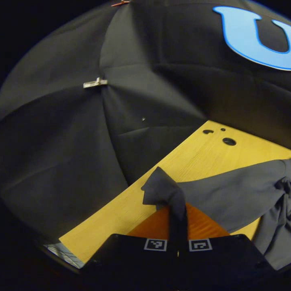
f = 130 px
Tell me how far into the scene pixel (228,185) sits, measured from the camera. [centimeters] Approximately 23.1 cm
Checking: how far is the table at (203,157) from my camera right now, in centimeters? Approximately 34.2 cm
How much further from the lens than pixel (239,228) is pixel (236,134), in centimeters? Approximately 27.4 cm
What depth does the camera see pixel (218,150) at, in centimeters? Approximately 35.9 cm
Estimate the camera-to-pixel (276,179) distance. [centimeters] Approximately 18.6 cm
